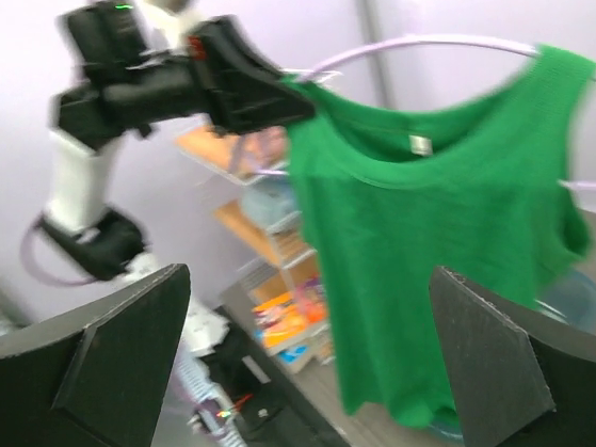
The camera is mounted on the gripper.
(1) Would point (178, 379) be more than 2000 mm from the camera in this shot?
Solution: no
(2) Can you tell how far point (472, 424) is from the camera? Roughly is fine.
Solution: Its depth is about 105 mm.
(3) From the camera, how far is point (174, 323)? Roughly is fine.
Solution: About 134 mm.
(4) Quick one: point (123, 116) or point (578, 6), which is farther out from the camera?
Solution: Probably point (578, 6).
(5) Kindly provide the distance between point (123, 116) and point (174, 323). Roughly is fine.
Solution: Roughly 360 mm.
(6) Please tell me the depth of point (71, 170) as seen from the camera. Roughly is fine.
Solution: It's about 507 mm away.
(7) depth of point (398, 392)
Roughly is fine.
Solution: 497 mm, roughly.
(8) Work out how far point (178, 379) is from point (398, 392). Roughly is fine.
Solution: Somewhere around 540 mm.
